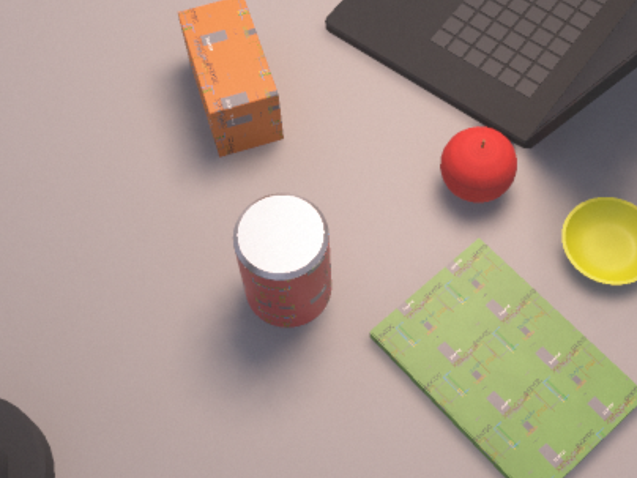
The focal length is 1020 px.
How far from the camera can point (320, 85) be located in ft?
3.165

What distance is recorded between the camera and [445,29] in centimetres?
97.3

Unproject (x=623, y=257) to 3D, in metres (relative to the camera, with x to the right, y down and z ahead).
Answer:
(0.262, 0.016, 0.874)

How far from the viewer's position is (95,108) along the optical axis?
962 mm

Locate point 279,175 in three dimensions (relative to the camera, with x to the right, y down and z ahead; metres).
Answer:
(-0.035, -0.057, 0.924)

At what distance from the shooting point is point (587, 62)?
0.951m

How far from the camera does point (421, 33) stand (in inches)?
38.28

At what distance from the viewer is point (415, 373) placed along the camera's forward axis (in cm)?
82.7

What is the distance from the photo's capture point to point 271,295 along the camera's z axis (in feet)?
2.607

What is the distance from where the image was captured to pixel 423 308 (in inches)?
33.51

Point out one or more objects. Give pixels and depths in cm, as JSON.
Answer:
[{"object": "bowl", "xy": [610, 240], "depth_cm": 88.1}, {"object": "box", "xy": [232, 74], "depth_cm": 88.3}, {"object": "can", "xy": [284, 259], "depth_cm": 76.7}]

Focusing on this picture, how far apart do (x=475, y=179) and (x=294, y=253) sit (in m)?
0.186
